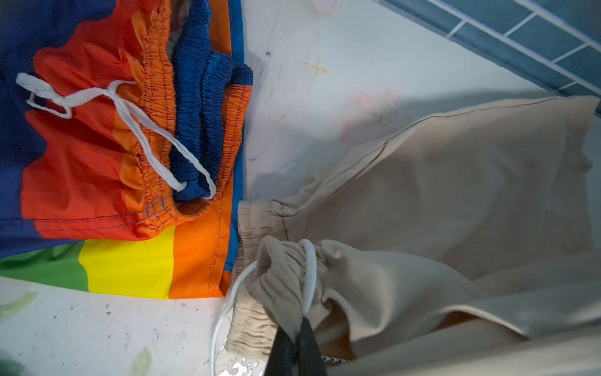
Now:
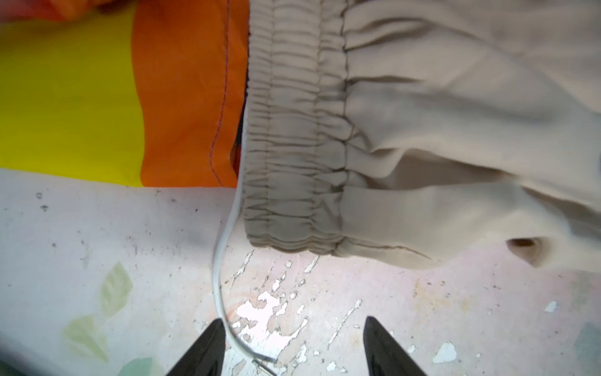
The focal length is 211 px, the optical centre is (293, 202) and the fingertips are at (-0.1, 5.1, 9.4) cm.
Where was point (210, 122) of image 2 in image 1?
[208, 265]
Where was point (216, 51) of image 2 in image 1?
[214, 231]
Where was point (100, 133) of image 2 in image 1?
[150, 274]
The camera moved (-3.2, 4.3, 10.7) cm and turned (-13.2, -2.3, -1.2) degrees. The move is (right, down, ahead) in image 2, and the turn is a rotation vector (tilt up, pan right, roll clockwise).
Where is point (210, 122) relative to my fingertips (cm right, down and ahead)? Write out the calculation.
In image 1: (208, 265)
Lens distortion: small, but non-square pixels can throw off triangulation
Depth by eye: about 10.4 cm
Right of the camera: about -4.1 cm
Down from the camera: about -3.7 cm
From the fingertips = (right, down, depth) - fingertips = (-4.1, -3.7, 10.4) - (-0.1, 5.1, 9.4) = (-4.0, -8.8, 1.0) cm
Between the fingers? no
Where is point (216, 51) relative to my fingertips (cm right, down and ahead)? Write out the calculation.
In image 1: (214, 231)
Lens distortion: small, but non-square pixels can throw off triangulation
Depth by eye: about 9.8 cm
Right of the camera: about -3.6 cm
Down from the camera: about -6.6 cm
From the fingertips = (right, down, depth) - fingertips = (-3.6, -6.6, 9.8) - (-0.1, 5.1, 9.4) = (-3.5, -11.7, 0.4) cm
Between the fingers? no
